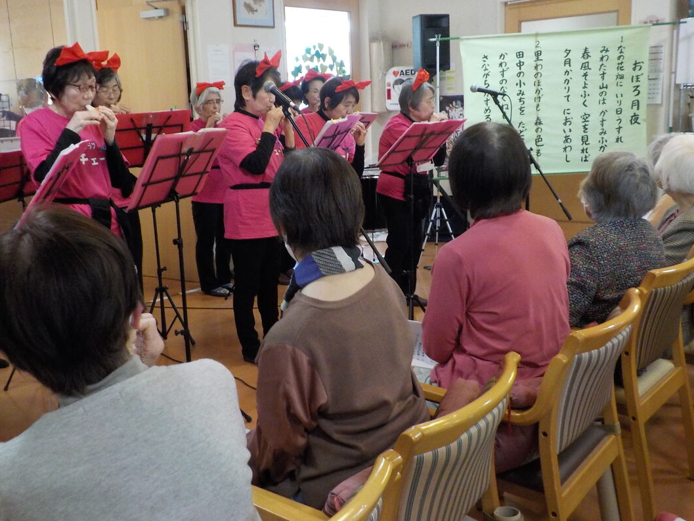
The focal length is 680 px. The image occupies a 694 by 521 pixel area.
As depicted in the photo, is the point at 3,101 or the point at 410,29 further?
the point at 410,29

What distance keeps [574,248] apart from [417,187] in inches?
73.7

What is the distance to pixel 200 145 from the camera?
2.86 metres

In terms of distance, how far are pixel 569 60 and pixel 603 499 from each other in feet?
13.5

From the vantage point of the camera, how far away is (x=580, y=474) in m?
1.63

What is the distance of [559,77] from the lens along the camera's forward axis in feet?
17.3

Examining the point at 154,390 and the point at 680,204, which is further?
the point at 680,204

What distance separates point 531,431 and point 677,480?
3.38 ft

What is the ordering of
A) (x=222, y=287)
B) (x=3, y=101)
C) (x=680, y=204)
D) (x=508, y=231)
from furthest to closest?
(x=222, y=287), (x=3, y=101), (x=680, y=204), (x=508, y=231)

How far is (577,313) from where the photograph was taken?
203 cm

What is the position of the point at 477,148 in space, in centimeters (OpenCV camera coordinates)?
(33, -28, 173)

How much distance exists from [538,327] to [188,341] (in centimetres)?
189

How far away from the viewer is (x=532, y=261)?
5.52 ft

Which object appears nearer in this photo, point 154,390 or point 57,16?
point 154,390

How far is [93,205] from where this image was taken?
2.61m

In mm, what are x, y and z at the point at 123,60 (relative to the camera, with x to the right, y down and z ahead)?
(-1752, -1566, 5285)

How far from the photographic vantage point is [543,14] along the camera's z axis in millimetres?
6245

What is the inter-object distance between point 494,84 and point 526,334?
4006mm

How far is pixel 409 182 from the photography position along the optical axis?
12.4ft

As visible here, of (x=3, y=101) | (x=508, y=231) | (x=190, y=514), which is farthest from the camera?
(x=3, y=101)

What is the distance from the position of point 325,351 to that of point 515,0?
19.3 ft

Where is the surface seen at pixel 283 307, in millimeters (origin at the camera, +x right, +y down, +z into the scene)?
(-139, 102, 1483)

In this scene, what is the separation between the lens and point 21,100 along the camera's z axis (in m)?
4.18
